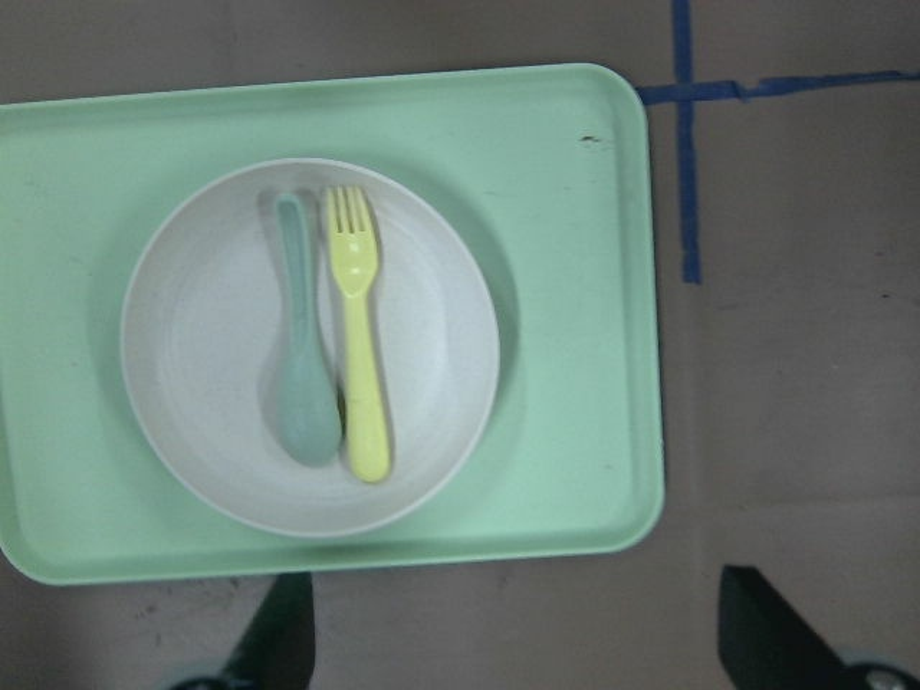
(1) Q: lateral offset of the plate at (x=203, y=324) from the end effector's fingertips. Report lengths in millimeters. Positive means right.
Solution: -156
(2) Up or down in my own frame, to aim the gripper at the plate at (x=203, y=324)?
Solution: up
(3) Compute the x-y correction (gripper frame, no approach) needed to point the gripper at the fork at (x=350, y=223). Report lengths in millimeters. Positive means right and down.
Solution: (-74, -103)
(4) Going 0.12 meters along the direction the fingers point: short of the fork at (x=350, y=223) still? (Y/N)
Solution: Y.
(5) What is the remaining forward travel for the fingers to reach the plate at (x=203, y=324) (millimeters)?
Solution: 210
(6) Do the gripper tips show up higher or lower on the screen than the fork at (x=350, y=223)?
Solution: Lower.
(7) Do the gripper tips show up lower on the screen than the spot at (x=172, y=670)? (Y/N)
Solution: N.
